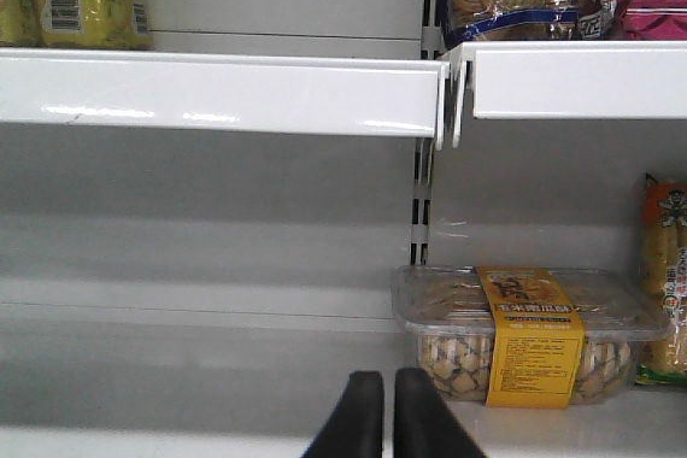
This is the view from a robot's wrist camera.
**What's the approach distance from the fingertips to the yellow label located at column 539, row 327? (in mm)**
~341 mm

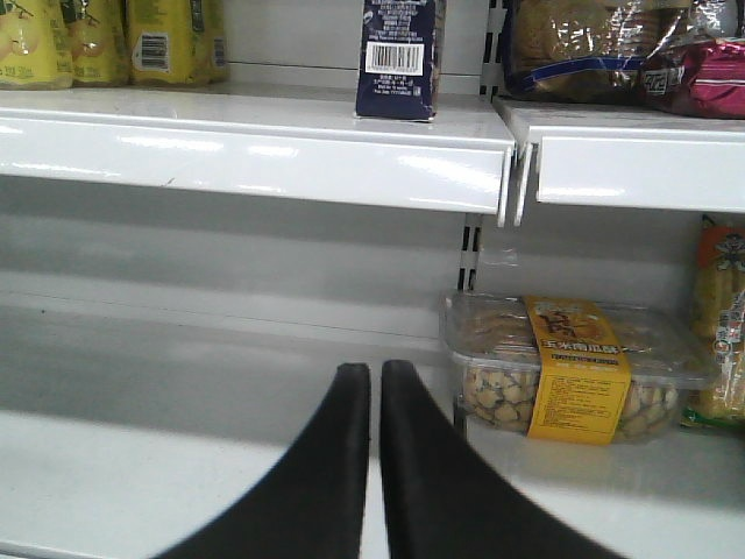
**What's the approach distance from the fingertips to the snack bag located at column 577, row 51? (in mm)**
~384 mm

